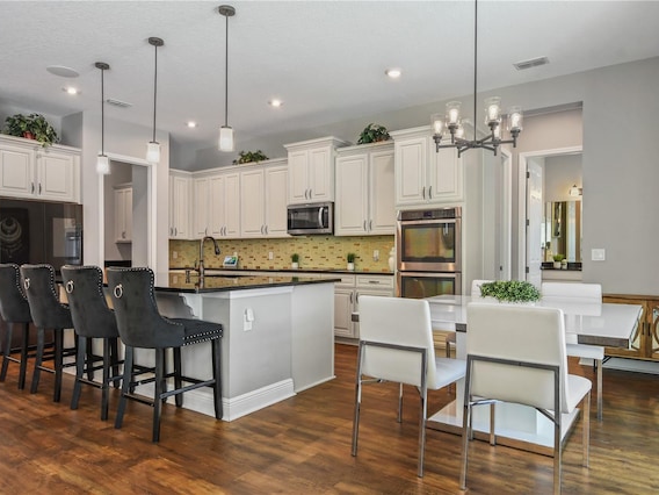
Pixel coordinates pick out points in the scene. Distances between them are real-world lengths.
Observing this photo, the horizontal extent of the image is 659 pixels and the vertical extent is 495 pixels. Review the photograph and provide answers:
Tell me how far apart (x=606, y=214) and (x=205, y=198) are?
560 cm

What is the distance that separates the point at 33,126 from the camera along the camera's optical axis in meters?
5.65

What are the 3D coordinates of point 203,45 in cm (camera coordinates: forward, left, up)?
(406, 108, 173)

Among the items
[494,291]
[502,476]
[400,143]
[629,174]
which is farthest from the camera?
[400,143]

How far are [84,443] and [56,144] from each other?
440 cm

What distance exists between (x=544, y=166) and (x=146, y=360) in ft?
22.7

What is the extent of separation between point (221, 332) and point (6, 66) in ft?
12.0

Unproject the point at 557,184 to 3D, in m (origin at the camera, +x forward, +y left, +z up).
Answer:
(7.73, -3.83, 1.06)

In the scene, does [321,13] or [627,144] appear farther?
[627,144]

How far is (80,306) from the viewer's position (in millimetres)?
3236

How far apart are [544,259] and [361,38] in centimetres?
533

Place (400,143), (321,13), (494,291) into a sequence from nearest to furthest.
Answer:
(494,291) < (321,13) < (400,143)

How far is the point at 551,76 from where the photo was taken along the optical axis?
4645 mm

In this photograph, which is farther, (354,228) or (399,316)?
(354,228)

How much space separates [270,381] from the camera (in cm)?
344

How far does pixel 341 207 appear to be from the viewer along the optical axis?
5.91m

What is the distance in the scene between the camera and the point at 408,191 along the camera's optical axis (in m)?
5.09

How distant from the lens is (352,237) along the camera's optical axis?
250 inches

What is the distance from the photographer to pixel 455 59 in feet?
14.0

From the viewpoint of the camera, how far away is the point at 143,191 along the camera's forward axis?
6989mm

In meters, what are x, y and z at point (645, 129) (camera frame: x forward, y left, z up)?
(4.23, -2.92, 1.09)

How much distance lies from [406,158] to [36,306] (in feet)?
12.2

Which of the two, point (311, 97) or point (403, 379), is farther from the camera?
point (311, 97)
